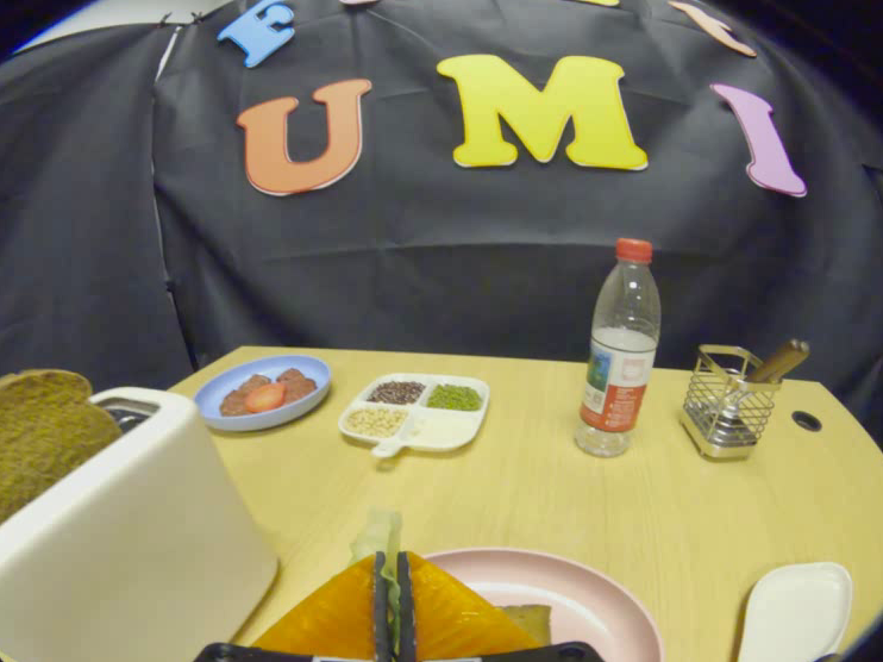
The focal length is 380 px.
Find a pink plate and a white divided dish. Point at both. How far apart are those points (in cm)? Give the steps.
Pink plate: at (514, 575), depth ~ 21.5 cm
White divided dish: at (439, 430), depth ~ 40.3 cm
Gap across the image ~ 9.6 cm
Depth gap = 40.3 - 21.5 = 18.8 cm
Total distance = sqrt(gap across the image**2 + depth gap**2) = sqrt(9.6**2 + 18.8**2) = 21.1 cm
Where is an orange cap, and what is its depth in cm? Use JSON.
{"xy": [636, 248], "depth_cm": 25.4}
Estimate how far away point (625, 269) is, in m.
0.271
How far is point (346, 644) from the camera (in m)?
0.075
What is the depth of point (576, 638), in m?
0.162
